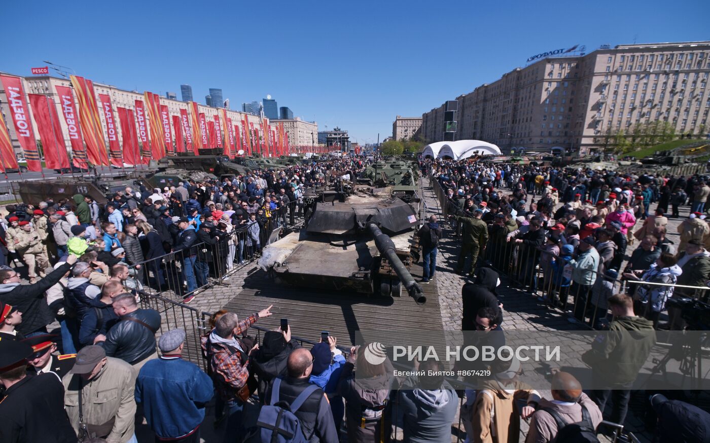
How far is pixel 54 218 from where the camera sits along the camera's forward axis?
27.0 feet

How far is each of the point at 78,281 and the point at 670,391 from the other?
8.27 metres

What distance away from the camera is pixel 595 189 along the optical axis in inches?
690

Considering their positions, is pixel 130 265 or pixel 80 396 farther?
pixel 130 265

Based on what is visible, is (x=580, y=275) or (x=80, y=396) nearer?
(x=80, y=396)

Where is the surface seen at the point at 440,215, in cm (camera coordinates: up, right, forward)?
(35, 469, 1723)

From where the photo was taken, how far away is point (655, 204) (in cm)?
1884

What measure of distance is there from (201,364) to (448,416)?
13.7 feet

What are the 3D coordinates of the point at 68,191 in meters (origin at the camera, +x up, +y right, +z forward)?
(1.44, -13.70, 15.04)

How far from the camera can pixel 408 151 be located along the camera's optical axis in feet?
235

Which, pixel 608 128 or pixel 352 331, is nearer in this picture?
pixel 352 331

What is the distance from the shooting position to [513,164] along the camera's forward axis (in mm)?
36656

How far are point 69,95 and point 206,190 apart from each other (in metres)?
11.9

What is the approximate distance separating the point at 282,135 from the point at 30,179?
34046 mm

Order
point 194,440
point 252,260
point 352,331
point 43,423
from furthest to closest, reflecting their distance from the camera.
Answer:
point 252,260 > point 352,331 > point 194,440 > point 43,423

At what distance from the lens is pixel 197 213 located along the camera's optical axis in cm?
943

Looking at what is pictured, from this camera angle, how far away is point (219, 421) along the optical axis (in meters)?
4.09

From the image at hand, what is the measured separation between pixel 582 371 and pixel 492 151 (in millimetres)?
36022

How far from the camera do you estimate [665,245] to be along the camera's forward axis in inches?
253

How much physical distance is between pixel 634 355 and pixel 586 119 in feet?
309

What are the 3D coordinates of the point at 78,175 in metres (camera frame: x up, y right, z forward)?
(3.82, -22.79, 25.89)

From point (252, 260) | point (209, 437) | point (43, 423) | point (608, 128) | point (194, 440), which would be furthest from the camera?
point (608, 128)

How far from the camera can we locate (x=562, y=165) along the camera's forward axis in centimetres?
3547
